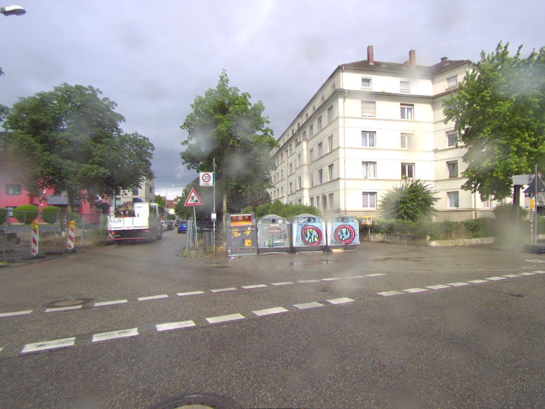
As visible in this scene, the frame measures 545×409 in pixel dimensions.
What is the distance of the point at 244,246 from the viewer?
1375cm

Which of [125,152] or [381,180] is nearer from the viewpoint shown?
[125,152]

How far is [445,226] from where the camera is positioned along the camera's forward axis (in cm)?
1701

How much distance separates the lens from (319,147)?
39805 mm

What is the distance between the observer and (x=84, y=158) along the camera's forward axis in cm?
2215

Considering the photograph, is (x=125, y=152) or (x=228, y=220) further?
(x=125, y=152)

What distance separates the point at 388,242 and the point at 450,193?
2114cm

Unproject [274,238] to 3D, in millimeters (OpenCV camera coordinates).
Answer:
(76, 1364, 14149)

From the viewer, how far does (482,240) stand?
18.5 metres

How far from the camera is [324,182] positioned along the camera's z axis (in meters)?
37.2

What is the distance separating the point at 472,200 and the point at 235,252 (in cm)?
2809

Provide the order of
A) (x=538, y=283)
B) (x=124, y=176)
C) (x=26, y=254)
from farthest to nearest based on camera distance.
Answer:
(x=124, y=176) → (x=26, y=254) → (x=538, y=283)

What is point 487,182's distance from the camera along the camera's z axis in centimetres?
1938

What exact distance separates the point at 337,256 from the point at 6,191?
157 feet

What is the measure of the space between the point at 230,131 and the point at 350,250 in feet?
23.9

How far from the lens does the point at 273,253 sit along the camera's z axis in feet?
46.0

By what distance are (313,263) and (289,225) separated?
6.13 feet

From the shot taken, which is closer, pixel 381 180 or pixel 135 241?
pixel 135 241

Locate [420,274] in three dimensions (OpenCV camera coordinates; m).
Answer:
(3.69, 1.67, 8.27)

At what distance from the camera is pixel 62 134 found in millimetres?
20557

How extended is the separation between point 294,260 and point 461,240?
9659 mm

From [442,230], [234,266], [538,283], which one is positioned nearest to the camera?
[538,283]

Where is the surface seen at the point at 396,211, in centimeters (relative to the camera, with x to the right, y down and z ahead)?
(820, 42, 2191)
